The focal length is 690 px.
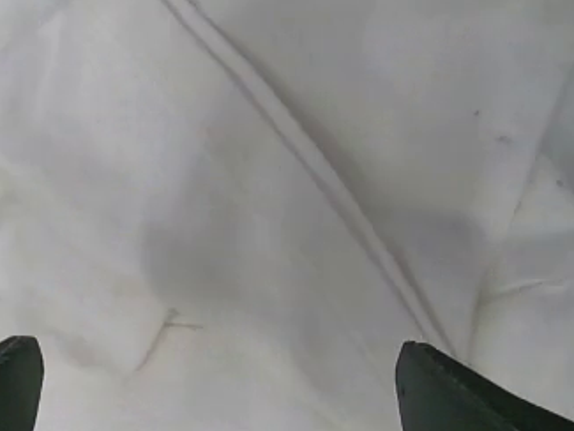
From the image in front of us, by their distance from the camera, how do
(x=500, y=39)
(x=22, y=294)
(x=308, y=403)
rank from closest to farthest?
(x=500, y=39), (x=308, y=403), (x=22, y=294)

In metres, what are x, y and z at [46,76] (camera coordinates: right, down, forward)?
(-0.081, -0.046, 0.231)

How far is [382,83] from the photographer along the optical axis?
0.665 ft

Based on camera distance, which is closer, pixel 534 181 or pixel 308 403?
pixel 534 181

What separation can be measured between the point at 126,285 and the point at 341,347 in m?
0.075

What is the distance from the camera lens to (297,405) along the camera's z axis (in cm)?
21.7

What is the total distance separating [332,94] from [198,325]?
0.084 metres

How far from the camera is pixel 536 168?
194 millimetres

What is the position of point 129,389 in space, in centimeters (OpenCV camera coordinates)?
(-5.4, 6.0, 23.2)

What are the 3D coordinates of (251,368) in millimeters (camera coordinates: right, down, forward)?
(-11, 49, 220)

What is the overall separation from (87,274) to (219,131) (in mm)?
68

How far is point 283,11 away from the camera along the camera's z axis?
209 millimetres

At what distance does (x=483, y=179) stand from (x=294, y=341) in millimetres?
73

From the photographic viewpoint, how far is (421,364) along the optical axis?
13.7 centimetres

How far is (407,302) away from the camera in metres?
0.205

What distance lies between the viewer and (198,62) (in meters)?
0.216

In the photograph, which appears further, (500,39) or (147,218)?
(147,218)

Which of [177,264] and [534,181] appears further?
[177,264]

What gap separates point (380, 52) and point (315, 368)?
9.6cm

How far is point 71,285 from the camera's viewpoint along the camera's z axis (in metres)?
0.234

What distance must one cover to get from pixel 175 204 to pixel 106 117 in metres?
0.037

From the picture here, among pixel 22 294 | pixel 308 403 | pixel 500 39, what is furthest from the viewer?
pixel 22 294

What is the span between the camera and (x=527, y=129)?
7.63 inches
